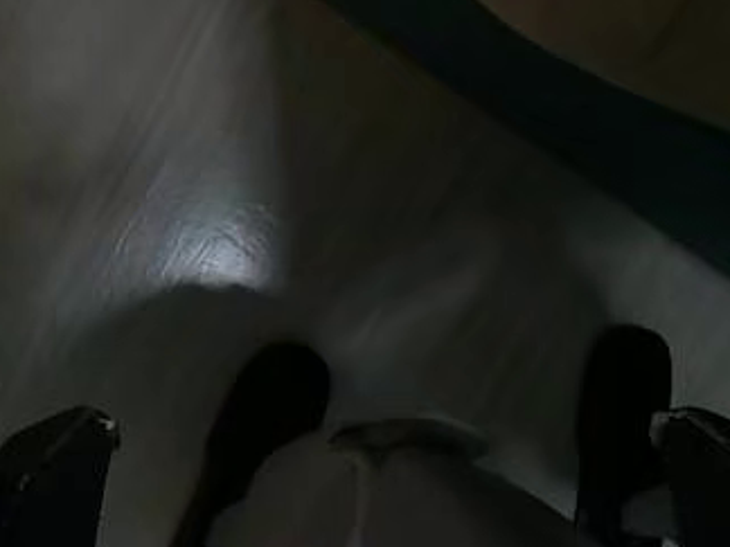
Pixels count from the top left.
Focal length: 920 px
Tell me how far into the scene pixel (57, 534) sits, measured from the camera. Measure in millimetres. Roughly 87 millimetres from the viewpoint.
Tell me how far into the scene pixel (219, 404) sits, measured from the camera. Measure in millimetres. Roughly 621 millimetres from the viewpoint.
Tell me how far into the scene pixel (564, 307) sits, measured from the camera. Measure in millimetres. Roughly 671 millimetres from the viewpoint.
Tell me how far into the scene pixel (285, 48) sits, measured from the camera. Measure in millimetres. Roughly 617 millimetres from the viewpoint.
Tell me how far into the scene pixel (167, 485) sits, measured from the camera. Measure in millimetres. Roughly 614 millimetres from the viewpoint.
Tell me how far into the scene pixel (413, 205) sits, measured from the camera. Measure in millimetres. Roughly 642 millimetres from the viewpoint.
